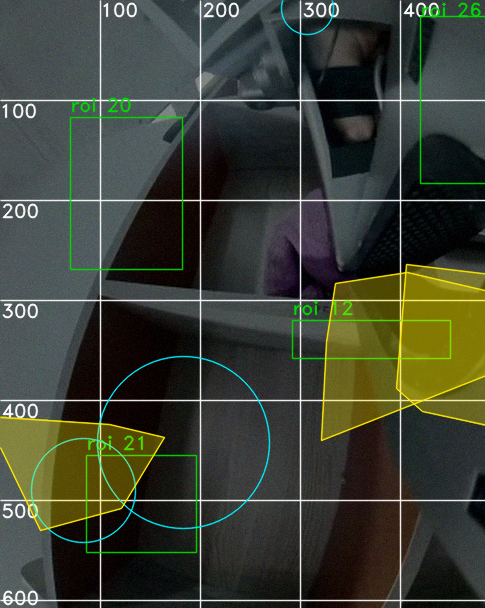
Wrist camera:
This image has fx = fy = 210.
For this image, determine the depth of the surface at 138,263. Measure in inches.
approximately 6.7 inches
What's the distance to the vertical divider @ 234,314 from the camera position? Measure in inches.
approximately 4.6 inches
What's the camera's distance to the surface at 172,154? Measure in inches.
approximately 7.2 inches
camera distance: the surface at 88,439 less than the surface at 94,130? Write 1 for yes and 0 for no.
1
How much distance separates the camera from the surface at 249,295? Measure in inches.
approximately 4.5 inches
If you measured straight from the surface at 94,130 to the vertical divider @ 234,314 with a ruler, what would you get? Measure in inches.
approximately 94.2 inches
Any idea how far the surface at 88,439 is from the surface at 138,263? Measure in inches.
approximately 5.8 inches
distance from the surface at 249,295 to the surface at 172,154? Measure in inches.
approximately 7.3 inches
